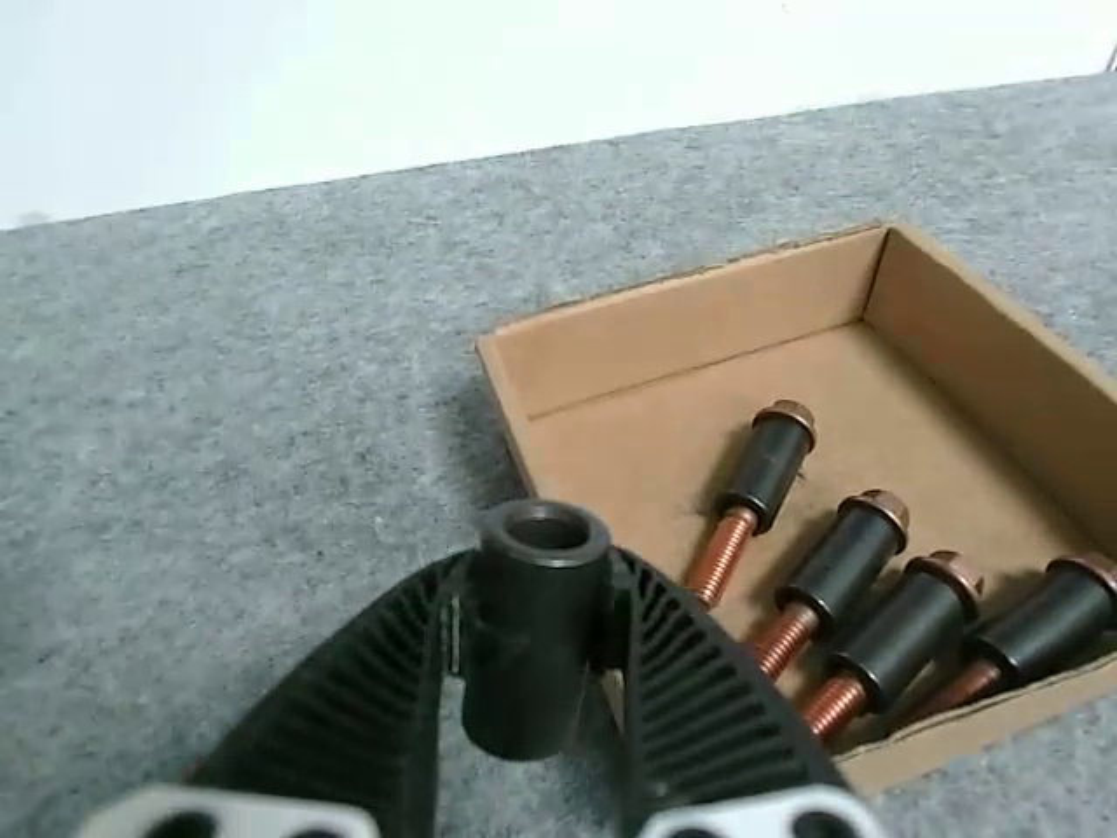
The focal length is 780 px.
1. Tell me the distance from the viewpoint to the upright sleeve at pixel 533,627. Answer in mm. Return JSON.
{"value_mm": 112}
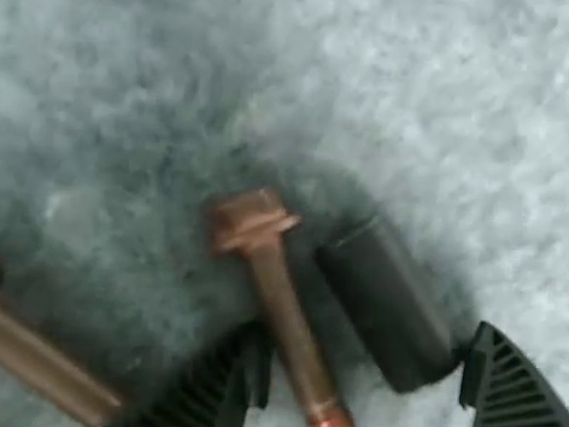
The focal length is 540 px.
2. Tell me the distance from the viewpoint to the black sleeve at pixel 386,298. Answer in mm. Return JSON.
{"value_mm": 107}
